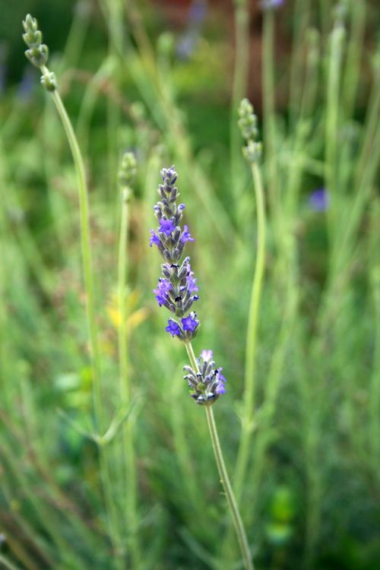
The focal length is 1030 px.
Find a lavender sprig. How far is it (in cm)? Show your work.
Position in the image: (174, 268)
Endpoints: (163, 168), (185, 341)
Apparent span = √((185 - 163)² + (341 - 168)²) = 174 px
True span ≈ 5.0 cm
Distance = focal length × true span / apparent span = 1030 × 5.0 / 174 = 29.6 cm
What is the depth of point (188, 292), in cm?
29.8
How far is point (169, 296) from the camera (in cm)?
29.9
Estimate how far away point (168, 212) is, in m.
0.293
